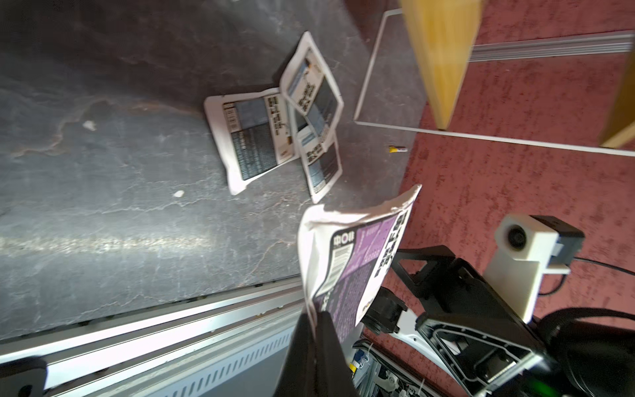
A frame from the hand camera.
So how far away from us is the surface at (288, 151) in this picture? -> 31.2 cm
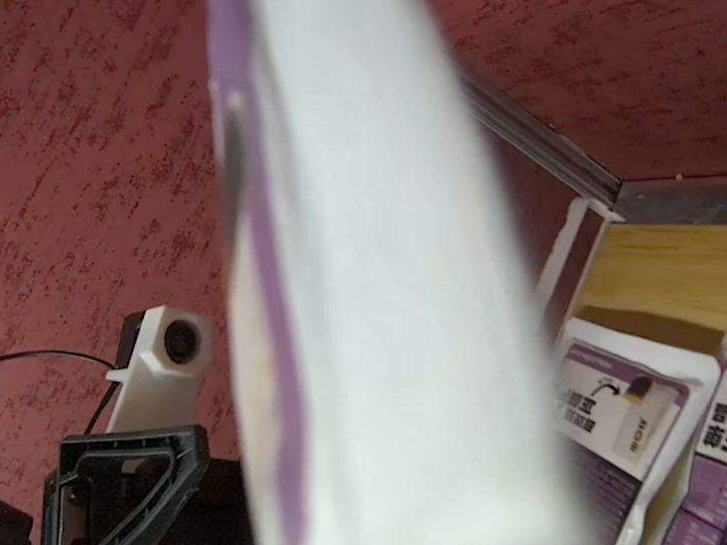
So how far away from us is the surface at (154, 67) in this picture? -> 72.4 cm
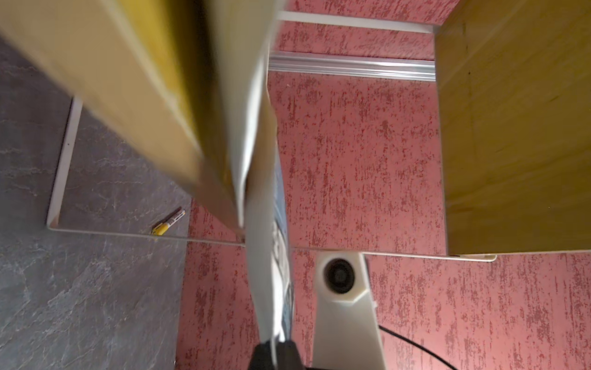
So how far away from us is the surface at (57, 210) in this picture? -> 24.5 cm
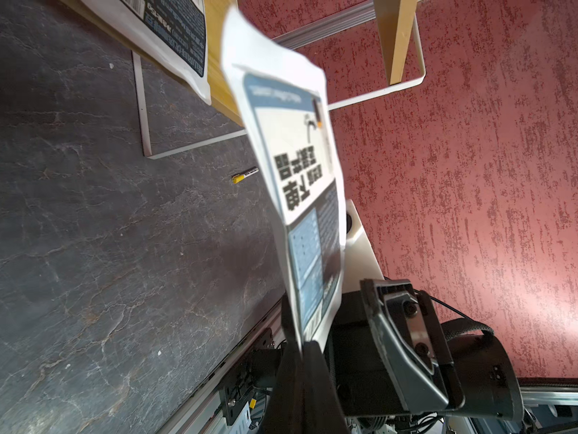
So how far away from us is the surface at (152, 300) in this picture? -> 32.7 cm
